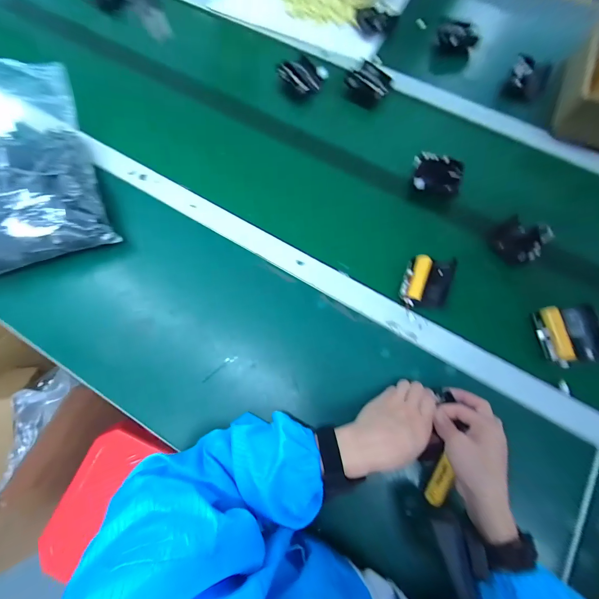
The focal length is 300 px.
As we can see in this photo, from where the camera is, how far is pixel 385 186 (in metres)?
0.58

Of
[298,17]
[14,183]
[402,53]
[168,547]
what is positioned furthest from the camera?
[402,53]

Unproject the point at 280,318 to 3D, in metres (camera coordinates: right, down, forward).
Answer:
(-0.032, 0.032, 0.515)

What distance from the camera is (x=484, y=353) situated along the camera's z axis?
436 mm

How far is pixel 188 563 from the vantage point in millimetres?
218

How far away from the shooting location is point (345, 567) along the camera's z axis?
30.1cm

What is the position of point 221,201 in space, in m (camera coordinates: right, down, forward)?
(-0.176, -0.220, 0.672)

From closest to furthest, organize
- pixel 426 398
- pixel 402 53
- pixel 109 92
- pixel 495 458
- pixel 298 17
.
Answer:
pixel 495 458
pixel 426 398
pixel 109 92
pixel 298 17
pixel 402 53

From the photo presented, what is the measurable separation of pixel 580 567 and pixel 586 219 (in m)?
0.56

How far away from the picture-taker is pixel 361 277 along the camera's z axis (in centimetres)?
65.2

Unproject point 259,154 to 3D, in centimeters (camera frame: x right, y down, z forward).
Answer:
(-8.5, -30.9, 63.7)

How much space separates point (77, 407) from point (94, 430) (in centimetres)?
8.4

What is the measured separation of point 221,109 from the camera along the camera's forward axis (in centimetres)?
60.9

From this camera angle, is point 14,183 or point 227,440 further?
point 14,183

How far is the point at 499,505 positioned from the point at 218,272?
484 millimetres

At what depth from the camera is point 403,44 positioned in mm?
744

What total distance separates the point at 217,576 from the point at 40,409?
79.7 cm

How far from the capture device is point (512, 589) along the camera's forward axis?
0.28 meters

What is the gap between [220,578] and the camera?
22.4 cm

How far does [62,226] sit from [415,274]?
1.746ft

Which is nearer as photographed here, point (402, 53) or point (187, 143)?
point (187, 143)

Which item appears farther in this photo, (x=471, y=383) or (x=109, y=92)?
(x=109, y=92)

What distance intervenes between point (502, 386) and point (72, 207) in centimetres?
68.6
